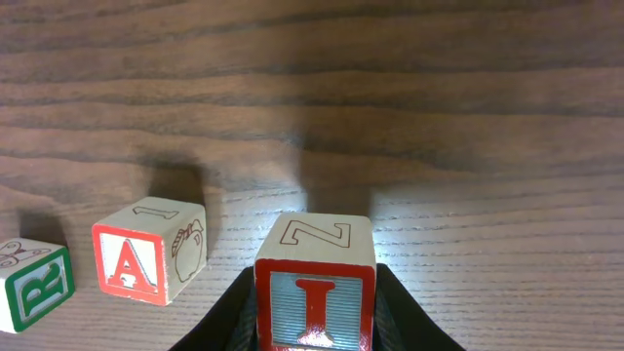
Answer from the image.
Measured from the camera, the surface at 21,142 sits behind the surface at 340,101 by 3.3 cm.
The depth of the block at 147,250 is 11.2 cm.
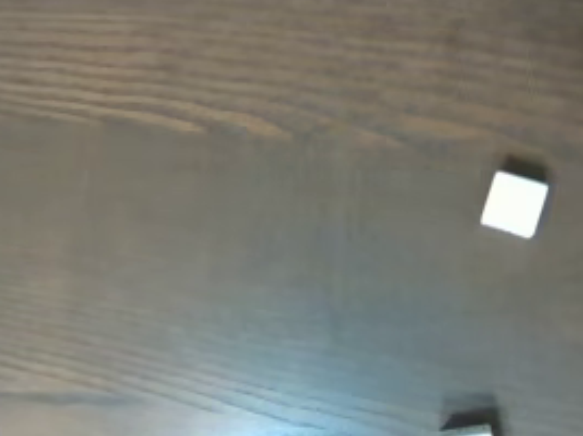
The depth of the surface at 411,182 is 44.2 cm.
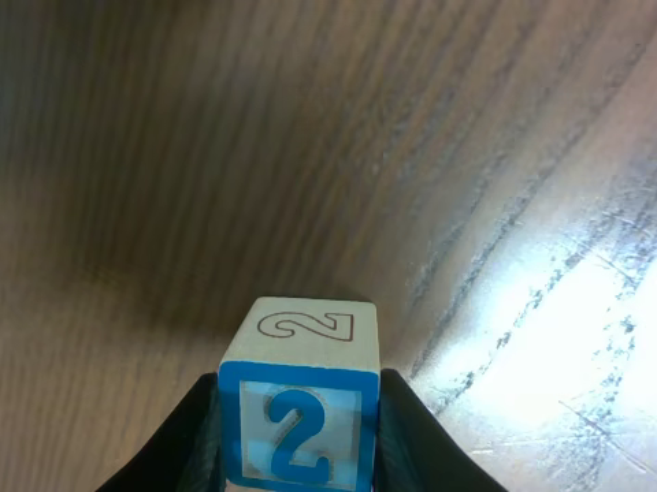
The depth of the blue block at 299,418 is 8.0 cm.
